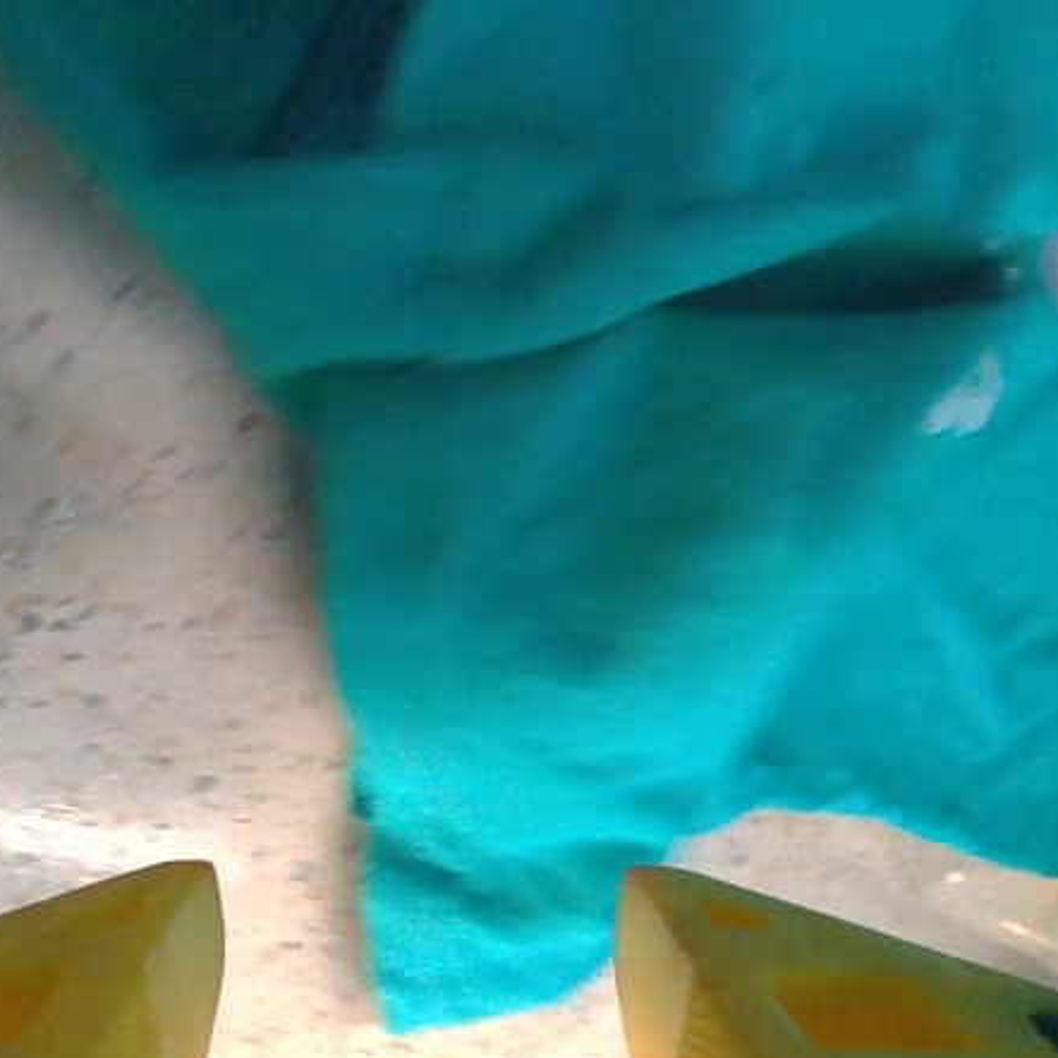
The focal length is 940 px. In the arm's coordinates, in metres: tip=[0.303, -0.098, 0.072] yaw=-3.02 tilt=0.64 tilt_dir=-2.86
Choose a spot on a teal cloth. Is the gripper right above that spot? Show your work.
Teal cloth: at (503, 262)
Where the gripper would land: (183, 686)
Gap right in the image ≈ 0.032 m
Gap up in the image ≈ 0.060 m
Image right, in the arm's axes = (cos(yaw), sin(yaw)) = (cos(-3.02), sin(-3.02)) = (-0.993, -0.121)
Image up, in the arm's axes = (-sin(yaw), cos(yaw)) = (0.121, -0.993)
Move = gap right × image right + gap up × image up = 0.032 × (-0.993, -0.121) + 0.060 × (0.121, -0.993) = (-0.025, -0.063) m
New position = tip + move = (0.303, -0.098) + (-0.025, -0.063) = (0.278, -0.161) m
Distance to move = √((-0.025)² + (-0.063)²) = 0.068 m
Lined up (within 0.02 m)? 0.068 ≥ 0.02, so no
